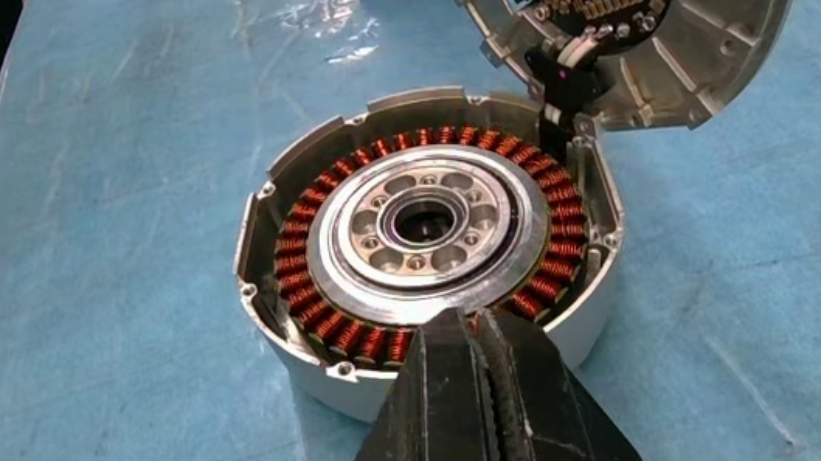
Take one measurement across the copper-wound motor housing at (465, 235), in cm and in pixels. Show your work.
Physical size ≈ 9.2 cm
Edges: (240, 294), (617, 196)
Size in the image = sqrt((617 - 240)^2 + (294 - 196)^2) = 390 px
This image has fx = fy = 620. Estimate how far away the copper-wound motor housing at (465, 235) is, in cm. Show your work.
Depth = focal length * physical size / size in the image = 620 * 9.2 / 390 = 14.6 cm
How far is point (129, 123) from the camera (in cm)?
27.4
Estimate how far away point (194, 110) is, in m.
0.271
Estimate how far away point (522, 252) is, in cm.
14.5
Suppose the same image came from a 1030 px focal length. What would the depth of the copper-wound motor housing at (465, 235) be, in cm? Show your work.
Depth = focal length * physical size / size in the image = 1030 * 9.2 / 390 = 24.3 cm
